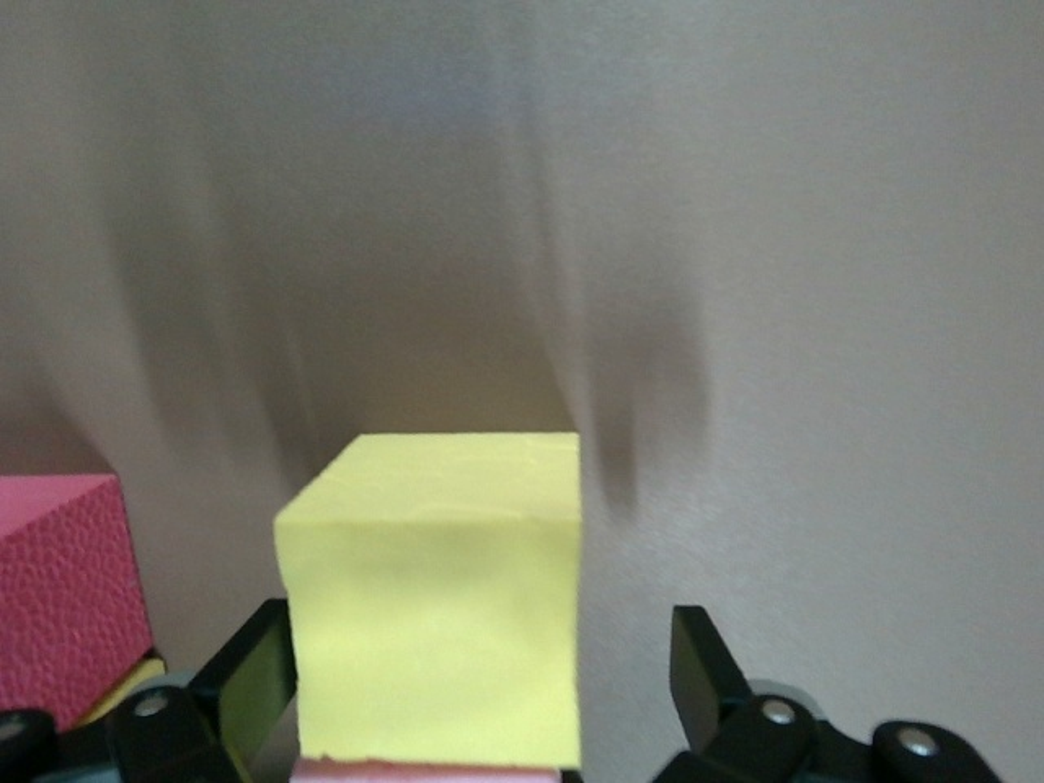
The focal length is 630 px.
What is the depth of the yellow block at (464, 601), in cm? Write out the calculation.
Real size: about 5.6 cm
Opposite edges: (289, 601), (576, 601)
Size in the image = 576 - 289 = 287 px
Distance = focal length * real size / size in the image = 630 * 5.6 / 287 = 12.3 cm
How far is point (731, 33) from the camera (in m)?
0.157
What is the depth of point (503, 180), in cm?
16.7
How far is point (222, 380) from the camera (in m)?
0.184
